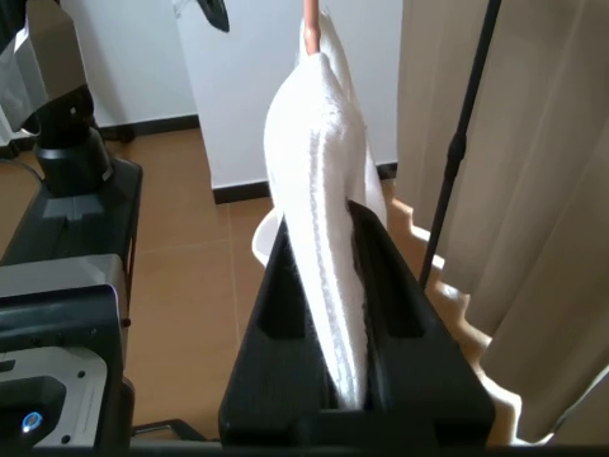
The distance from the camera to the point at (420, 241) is six feet.
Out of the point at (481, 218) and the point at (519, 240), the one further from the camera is the point at (481, 218).
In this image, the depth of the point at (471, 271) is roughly five feet.
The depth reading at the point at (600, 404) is three feet.
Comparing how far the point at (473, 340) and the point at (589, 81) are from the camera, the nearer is the point at (589, 81).
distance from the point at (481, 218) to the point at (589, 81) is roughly two feet
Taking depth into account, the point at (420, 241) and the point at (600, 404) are three feet apart.
